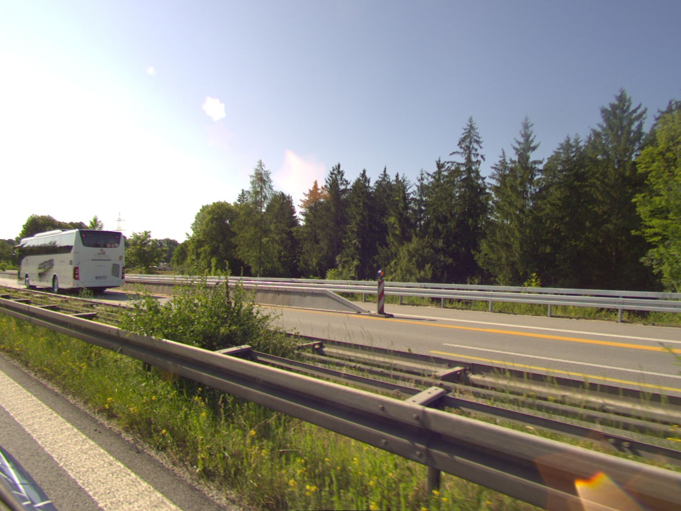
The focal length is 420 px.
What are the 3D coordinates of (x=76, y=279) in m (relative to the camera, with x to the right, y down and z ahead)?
(-13.37, 1.21, 21.71)

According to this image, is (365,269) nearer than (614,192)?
No

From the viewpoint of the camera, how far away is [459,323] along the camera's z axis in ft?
40.0

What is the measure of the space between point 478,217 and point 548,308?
28.5 metres

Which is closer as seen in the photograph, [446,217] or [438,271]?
[438,271]

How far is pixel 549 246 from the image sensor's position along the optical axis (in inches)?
1559

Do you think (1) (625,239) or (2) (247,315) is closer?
(2) (247,315)

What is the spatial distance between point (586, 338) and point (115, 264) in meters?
20.7

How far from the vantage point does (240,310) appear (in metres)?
16.2

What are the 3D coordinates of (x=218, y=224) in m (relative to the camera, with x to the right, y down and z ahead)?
(-22.46, -5.56, 78.44)

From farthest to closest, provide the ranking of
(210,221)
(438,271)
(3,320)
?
(210,221)
(438,271)
(3,320)

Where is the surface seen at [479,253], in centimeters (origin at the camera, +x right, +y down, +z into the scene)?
(1489, -25, 4511)

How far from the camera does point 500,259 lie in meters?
39.3

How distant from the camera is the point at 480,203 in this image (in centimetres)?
4667

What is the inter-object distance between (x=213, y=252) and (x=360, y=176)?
116ft

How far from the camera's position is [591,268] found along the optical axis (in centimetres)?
3653

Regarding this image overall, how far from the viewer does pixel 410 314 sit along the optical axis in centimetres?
1463

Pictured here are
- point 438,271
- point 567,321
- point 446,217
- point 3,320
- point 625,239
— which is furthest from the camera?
point 446,217

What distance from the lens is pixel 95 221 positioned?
5620 cm

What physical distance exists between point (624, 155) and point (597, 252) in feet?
27.5

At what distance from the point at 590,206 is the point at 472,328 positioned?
31666 mm

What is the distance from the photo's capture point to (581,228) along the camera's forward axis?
37186mm

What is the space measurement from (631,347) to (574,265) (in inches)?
1287
